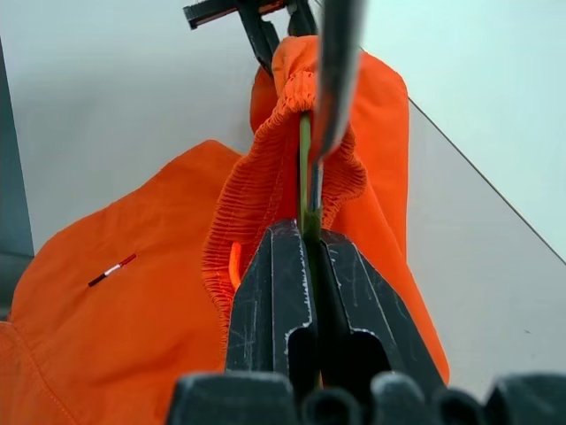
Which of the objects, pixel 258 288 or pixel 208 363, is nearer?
pixel 258 288

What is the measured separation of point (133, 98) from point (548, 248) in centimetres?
39.4

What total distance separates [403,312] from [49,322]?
255 mm

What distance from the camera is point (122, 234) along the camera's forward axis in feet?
0.886

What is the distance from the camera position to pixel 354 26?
85 millimetres

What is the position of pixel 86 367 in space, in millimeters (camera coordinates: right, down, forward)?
(-123, 100, 222)

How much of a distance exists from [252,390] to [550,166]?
34.8cm

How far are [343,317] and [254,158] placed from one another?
6.9cm

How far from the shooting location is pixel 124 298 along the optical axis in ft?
0.797

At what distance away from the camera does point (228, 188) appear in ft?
0.410

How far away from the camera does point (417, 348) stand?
2.30 inches

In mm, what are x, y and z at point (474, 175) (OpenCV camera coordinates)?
(170, -31, 300)

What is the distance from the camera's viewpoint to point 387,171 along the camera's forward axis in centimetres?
24.9

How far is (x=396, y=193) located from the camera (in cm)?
24.7

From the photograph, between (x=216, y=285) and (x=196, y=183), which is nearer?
(x=216, y=285)

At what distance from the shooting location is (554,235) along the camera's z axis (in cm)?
26.7

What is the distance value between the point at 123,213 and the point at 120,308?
7.8 centimetres

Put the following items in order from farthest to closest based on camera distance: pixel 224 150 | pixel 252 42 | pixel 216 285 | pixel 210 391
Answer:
pixel 224 150 → pixel 252 42 → pixel 216 285 → pixel 210 391

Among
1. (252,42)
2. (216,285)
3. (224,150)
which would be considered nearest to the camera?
(216,285)

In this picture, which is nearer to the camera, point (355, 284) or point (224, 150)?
point (355, 284)

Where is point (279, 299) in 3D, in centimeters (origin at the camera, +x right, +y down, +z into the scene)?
(0.0, 1.6, 6.2)

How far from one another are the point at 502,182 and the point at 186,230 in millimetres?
265

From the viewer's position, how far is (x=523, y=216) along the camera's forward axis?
27.8 cm
